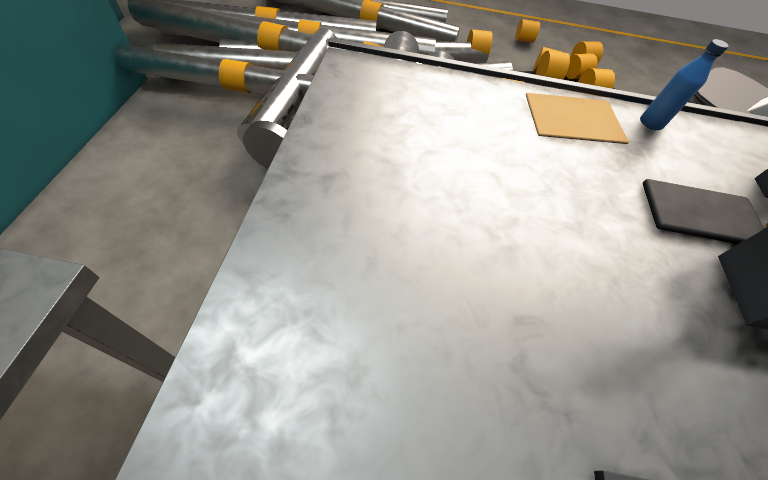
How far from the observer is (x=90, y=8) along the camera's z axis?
66.84 inches

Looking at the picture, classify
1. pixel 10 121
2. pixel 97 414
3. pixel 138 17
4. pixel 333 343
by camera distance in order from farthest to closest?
pixel 138 17 → pixel 10 121 → pixel 97 414 → pixel 333 343

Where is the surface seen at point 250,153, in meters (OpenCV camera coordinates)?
(-0.647, -0.419, 1.728)

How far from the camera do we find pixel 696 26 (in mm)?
3210

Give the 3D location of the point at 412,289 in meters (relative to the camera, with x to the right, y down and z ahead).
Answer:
(0.047, 0.081, 0.585)

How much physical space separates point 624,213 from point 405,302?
0.499m

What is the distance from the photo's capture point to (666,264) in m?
0.659

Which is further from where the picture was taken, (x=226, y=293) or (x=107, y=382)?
(x=107, y=382)

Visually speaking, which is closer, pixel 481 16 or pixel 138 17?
pixel 138 17

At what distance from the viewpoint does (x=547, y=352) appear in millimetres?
547

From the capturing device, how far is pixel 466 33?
2776 millimetres

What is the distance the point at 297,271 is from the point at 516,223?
41.4 cm

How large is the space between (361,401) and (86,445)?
1.194m

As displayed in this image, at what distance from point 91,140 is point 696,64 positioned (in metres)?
2.422

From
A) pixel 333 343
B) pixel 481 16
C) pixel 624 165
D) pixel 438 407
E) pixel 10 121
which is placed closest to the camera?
pixel 438 407

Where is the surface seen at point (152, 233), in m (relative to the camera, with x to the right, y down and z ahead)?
(-1.016, -0.029, 1.566)

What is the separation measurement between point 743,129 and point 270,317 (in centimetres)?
122.6

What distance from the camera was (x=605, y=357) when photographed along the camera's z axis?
21.67 inches

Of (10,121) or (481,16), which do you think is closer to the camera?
(10,121)

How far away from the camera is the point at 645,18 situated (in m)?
3.208

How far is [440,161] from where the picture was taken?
75.5 centimetres

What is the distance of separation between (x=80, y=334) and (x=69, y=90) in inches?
61.69

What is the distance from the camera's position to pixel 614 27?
3056mm
